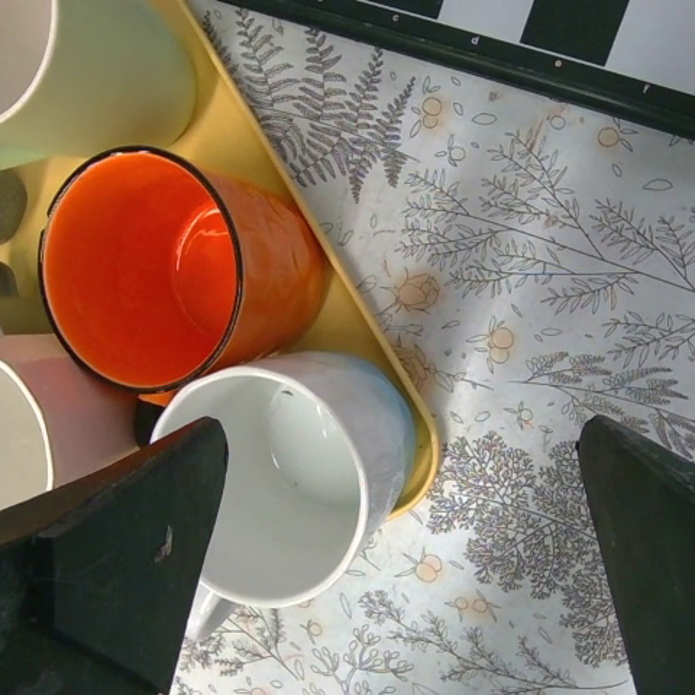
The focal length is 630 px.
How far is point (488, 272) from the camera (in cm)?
28.4
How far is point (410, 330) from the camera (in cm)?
29.5
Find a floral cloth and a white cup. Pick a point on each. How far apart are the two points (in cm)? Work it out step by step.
Floral cloth: at (618, 274), depth: about 27.1 cm
White cup: at (278, 532), depth: about 26.1 cm
Difference across the image: about 18.1 cm
Depth difference = 27.1 - 26.1 = 1.0 cm
Distance = sqrt(difference across the image^2 + depth difference^2) = sqrt(18.1^2 + 1.0^2) = 18.1 cm
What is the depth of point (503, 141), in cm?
27.6
